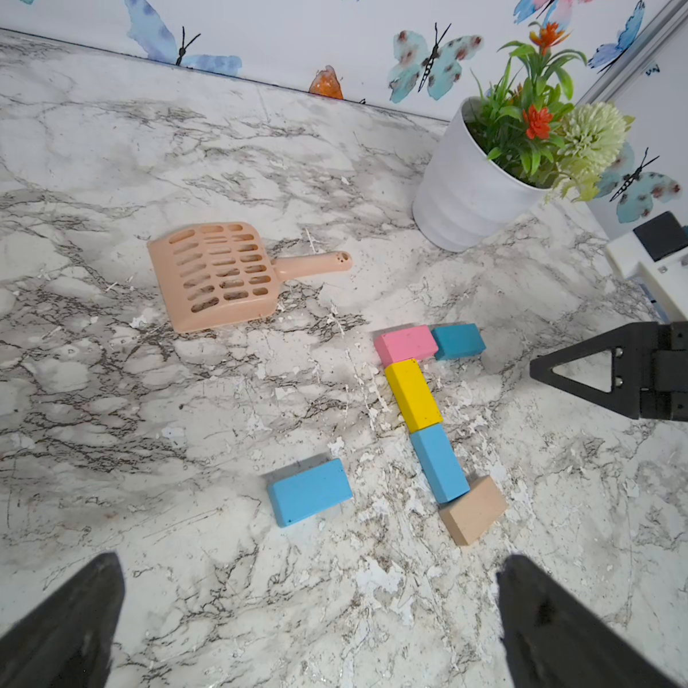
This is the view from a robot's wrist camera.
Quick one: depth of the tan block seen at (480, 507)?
32cm
